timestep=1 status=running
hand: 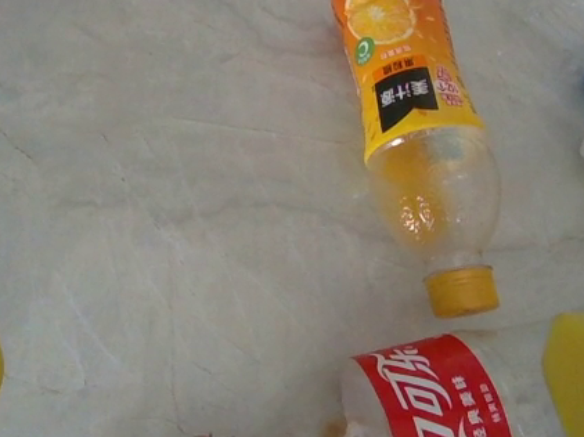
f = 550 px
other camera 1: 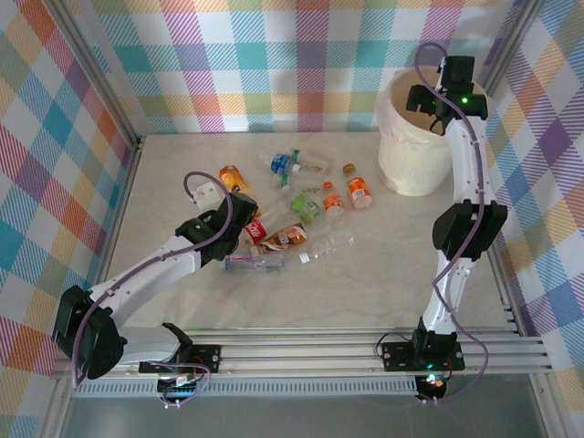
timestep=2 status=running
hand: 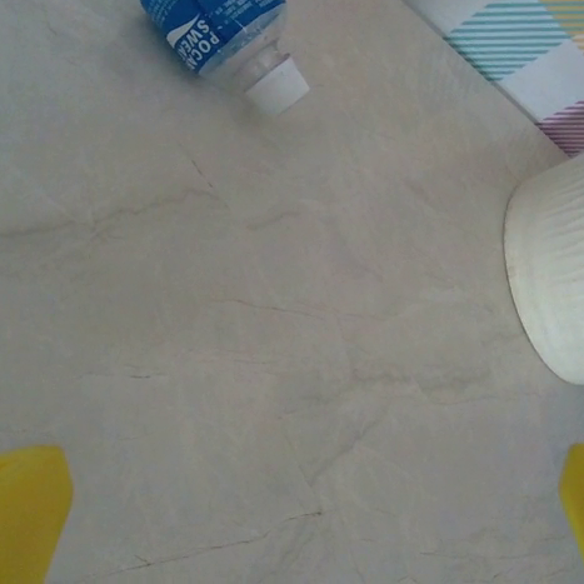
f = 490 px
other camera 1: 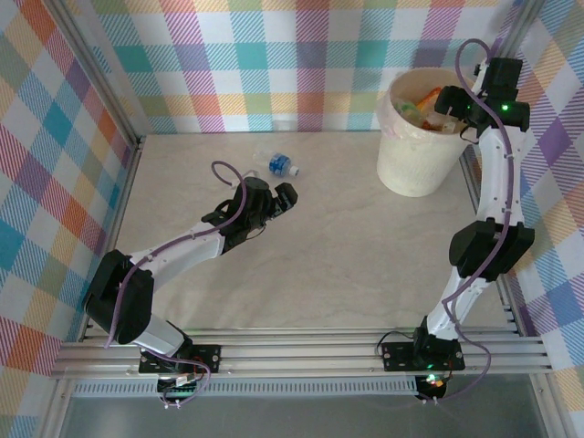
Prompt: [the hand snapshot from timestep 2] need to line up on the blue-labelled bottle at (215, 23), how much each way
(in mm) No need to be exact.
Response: 46 left, then 83 up

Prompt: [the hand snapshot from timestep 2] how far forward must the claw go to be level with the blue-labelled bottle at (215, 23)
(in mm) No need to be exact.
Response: 201

